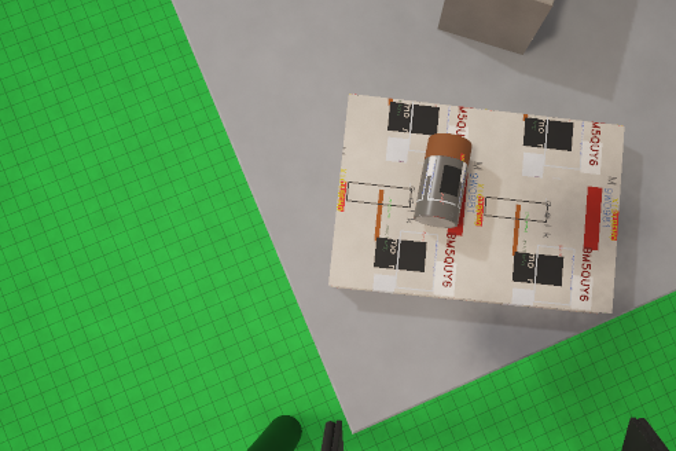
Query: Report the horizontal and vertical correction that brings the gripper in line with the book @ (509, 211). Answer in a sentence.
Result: 0.068 m right and 0.001 m up should do it.
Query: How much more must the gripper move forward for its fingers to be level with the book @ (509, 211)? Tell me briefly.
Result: Approx. 0.247 m.
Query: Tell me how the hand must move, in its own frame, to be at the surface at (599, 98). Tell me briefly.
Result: Roughly 0.155 m right, 0.079 m up and 0.321 m forward.
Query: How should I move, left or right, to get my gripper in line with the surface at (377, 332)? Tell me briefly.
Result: left
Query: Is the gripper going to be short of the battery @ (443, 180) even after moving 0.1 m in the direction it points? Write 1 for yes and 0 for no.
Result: 1
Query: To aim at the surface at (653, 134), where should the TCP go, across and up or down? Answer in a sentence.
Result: Adjust 0.200 m right and 0.051 m up.
